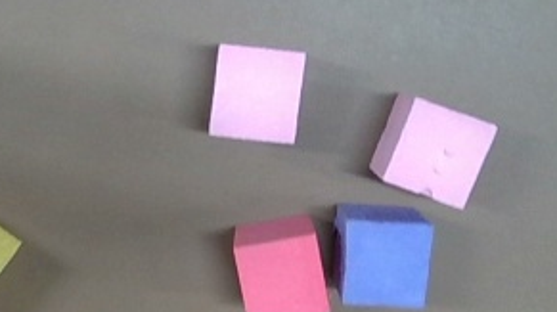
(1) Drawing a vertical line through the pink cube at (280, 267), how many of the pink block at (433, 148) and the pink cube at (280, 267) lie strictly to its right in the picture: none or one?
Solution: One
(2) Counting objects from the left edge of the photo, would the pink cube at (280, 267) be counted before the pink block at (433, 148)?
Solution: Yes
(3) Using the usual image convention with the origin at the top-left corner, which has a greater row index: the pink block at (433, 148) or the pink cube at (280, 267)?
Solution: The pink cube
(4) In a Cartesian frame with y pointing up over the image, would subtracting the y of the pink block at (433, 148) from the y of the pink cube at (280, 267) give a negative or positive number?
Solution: Negative
